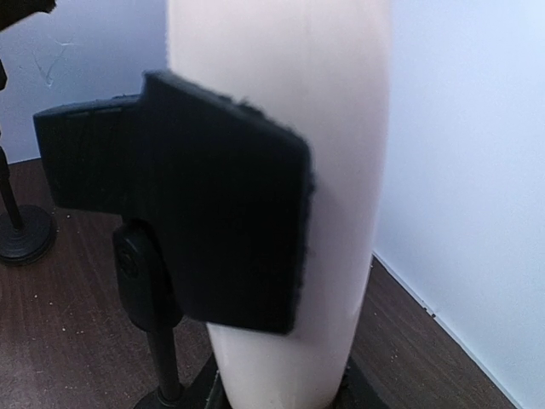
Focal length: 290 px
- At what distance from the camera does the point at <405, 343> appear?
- 40.8 centimeters
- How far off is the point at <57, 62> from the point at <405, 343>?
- 80.9 centimeters
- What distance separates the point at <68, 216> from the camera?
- 37.6 centimeters
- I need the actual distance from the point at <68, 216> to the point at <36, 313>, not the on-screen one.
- 17.3 centimeters
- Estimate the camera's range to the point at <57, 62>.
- 39.7 centimeters
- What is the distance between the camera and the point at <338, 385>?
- 6.1 centimeters
